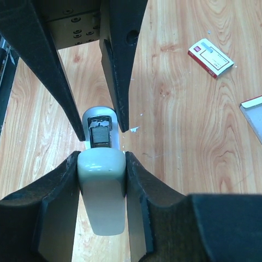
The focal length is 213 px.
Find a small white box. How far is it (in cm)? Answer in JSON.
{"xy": [210, 57], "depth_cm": 35.5}
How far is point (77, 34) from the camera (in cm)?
15.4
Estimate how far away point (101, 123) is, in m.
0.171
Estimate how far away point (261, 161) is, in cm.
30.9
